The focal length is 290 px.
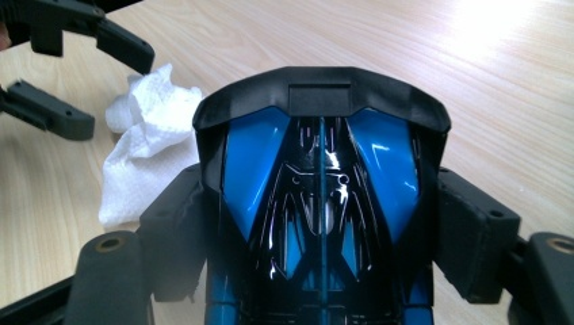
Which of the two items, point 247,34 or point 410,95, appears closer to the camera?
point 410,95

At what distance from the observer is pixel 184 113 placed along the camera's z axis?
0.203 m

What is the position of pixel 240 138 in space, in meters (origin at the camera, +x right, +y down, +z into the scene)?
(-0.012, -0.006, 0.076)

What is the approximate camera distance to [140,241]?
0.064 meters

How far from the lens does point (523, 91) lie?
0.214m

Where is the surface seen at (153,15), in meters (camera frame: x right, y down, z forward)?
(-0.177, -0.198, 0.391)

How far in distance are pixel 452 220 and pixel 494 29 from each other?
28.6 cm

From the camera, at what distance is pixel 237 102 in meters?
0.075

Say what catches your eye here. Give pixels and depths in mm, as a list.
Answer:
- blue-and-black toy car (318,183): 75 mm

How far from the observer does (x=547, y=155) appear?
17.6 centimetres

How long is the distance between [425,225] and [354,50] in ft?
0.776

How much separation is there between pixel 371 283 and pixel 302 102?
5.0 cm

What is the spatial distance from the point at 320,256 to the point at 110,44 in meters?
0.219

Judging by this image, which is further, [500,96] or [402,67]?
[402,67]

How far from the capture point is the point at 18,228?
0.189 metres

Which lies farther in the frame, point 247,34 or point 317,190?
point 247,34

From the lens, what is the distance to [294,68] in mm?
76

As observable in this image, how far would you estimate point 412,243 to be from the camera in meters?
0.074
